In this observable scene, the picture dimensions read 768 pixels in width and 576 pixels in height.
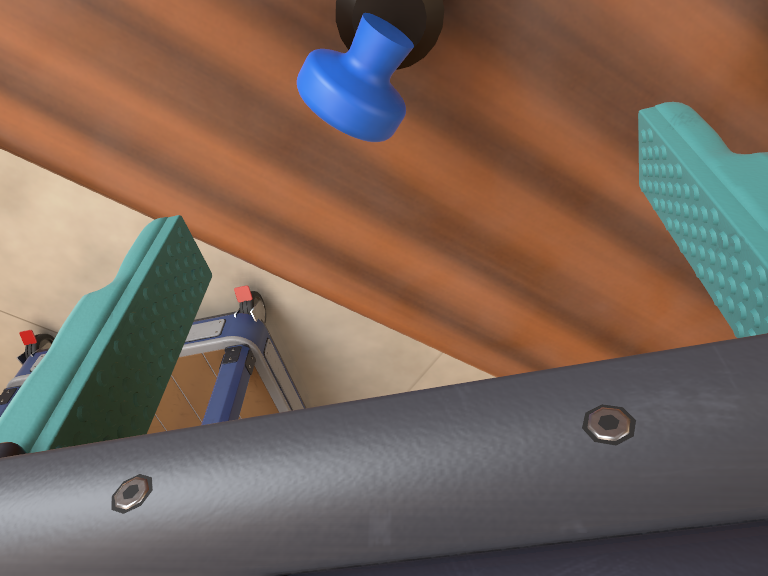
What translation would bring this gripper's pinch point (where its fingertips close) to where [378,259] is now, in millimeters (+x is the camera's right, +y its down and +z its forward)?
(-8, 8, 143)

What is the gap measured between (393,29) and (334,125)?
1.41 inches

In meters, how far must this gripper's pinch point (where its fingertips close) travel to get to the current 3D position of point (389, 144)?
0.114

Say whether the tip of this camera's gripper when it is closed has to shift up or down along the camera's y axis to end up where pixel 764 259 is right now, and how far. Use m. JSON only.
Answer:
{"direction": "down", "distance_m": 0.018}

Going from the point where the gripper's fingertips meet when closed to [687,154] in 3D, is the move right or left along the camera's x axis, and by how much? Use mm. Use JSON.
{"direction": "right", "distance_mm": 52}

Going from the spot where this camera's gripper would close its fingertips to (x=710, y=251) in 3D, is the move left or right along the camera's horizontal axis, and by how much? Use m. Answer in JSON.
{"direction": "right", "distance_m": 0.052}

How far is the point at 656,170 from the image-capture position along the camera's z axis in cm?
12.9

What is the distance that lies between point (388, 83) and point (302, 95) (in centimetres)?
2.7

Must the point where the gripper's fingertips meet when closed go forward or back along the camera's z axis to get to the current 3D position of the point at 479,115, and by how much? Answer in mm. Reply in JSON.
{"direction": "forward", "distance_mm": 99}

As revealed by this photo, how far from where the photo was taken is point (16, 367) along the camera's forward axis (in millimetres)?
1445

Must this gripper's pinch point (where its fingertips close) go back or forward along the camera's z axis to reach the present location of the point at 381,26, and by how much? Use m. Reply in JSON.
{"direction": "forward", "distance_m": 0.034}

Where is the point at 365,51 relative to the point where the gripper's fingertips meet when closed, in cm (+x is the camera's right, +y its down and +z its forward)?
(-1.1, -4.9, 3.2)

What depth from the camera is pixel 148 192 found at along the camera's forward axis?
27.5 centimetres

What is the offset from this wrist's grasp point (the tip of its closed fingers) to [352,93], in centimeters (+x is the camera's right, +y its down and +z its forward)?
(-1.4, -3.6, 3.1)

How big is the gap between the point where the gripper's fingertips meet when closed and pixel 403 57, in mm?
61

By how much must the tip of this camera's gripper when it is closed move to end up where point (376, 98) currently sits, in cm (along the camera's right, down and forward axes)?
(-0.7, -3.6, 3.6)

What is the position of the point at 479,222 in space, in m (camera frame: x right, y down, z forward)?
(0.044, -0.030, 0.281)

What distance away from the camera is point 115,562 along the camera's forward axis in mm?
60

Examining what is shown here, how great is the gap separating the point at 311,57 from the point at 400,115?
32mm

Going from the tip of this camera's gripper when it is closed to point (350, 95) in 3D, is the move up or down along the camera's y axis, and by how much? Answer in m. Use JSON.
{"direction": "up", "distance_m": 0.035}
